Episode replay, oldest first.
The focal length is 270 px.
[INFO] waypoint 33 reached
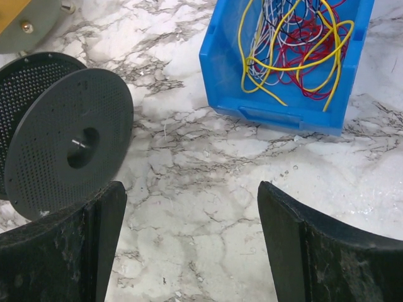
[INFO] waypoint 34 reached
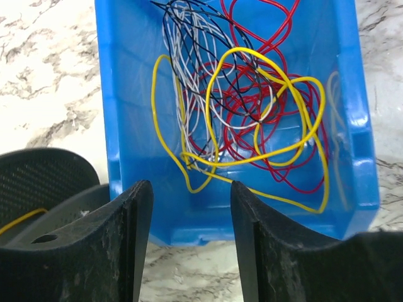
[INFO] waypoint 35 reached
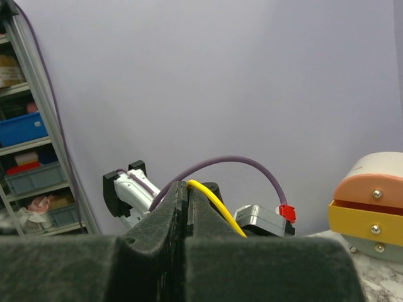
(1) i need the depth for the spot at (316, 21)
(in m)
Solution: 0.770 m
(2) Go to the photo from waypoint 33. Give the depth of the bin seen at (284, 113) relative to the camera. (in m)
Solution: 0.298 m
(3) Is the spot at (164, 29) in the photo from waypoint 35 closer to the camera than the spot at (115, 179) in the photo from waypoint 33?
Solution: no
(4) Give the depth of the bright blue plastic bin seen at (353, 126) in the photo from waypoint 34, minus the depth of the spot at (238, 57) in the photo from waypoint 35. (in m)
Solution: -0.647 m
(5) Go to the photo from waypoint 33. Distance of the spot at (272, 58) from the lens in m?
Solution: 0.364 m
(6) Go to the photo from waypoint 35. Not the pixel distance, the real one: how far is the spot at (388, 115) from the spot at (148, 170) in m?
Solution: 0.770 m
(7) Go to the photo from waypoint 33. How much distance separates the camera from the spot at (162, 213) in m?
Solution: 0.393 m
